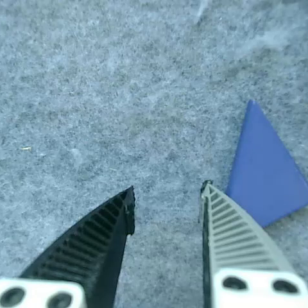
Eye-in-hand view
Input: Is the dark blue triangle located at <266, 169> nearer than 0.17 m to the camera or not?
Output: yes
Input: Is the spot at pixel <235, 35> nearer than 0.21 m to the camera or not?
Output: yes
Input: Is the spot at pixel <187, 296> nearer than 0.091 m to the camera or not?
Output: no
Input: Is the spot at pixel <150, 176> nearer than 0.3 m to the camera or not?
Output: yes
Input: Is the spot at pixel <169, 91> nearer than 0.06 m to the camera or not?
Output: no
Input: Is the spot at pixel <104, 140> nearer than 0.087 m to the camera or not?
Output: no
